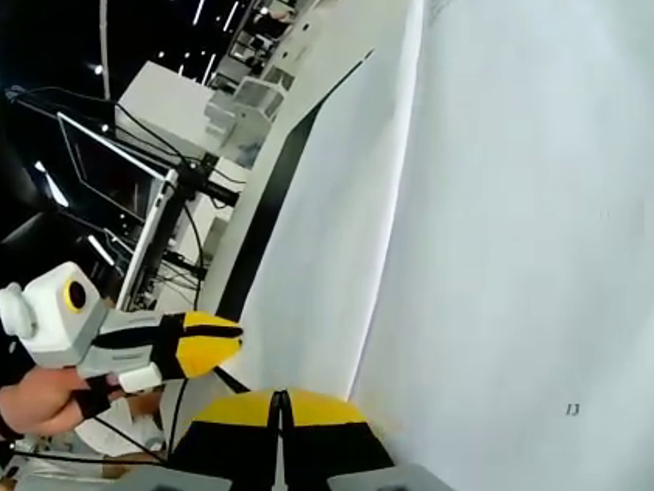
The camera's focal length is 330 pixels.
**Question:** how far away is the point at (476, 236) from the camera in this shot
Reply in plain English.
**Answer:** Relative to the camera, the point at (476, 236) sits at a depth of 90 mm.

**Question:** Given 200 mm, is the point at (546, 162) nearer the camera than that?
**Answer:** Yes

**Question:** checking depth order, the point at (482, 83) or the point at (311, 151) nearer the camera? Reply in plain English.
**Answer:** For the point at (482, 83) versus the point at (311, 151), closer to the camera is the point at (482, 83).

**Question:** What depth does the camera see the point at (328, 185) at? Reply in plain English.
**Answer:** The image puts the point at (328, 185) at a depth of 223 mm.

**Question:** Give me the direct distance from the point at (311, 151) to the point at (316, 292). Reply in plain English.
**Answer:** Straight-line distance, the point at (311, 151) to the point at (316, 292): 179 mm.

